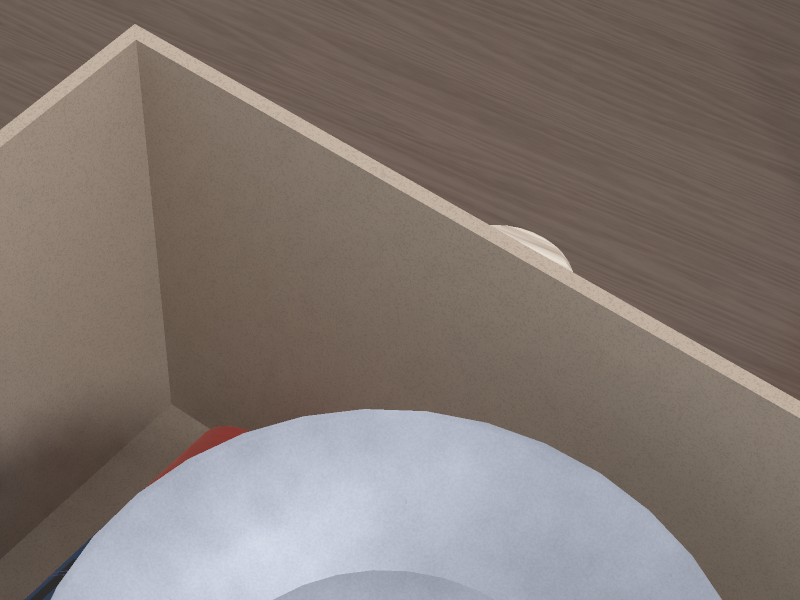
the spot at column 552, row 273 camera depth = 37 inches.
depth to the spot at column 209, row 48 = 106 inches.
more distant: the spot at column 614, row 287 or the spot at column 103, row 392 = The spot at column 614, row 287.
